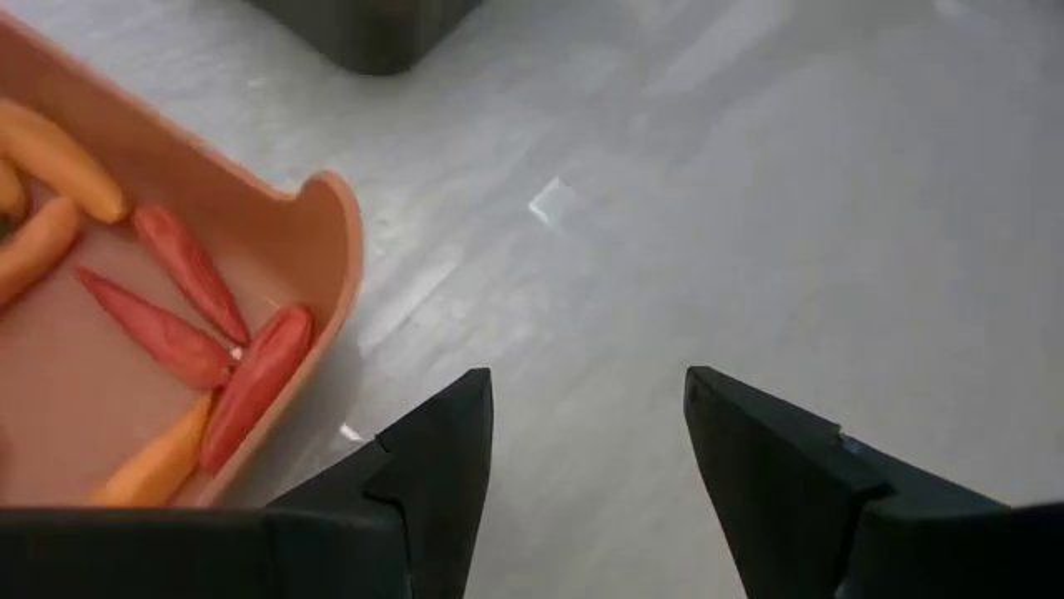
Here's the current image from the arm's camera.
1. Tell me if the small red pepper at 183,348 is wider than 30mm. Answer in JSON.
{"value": false}
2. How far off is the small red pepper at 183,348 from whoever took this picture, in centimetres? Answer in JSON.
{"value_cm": 17.0}
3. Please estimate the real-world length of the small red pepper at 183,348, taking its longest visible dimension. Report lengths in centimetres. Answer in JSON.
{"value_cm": 5.7}
